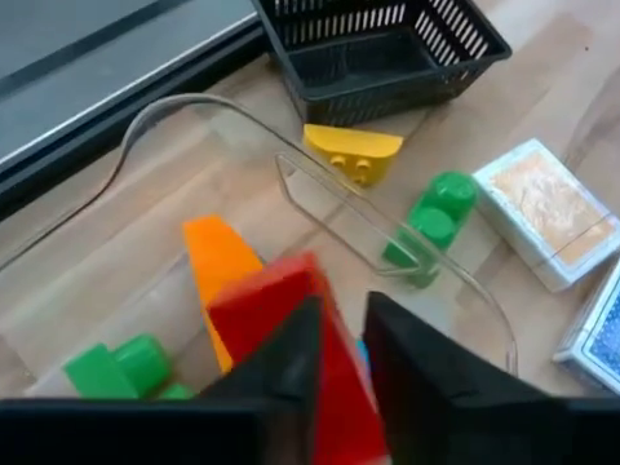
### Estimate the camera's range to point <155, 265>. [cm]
approximately 24.7 centimeters

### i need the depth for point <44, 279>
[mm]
approximately 237 millimeters

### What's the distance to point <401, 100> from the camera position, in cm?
approximately 29.2 centimeters

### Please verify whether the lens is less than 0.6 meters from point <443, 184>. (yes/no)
yes

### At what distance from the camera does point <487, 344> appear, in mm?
approximately 246 millimeters

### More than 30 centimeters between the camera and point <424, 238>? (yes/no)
no

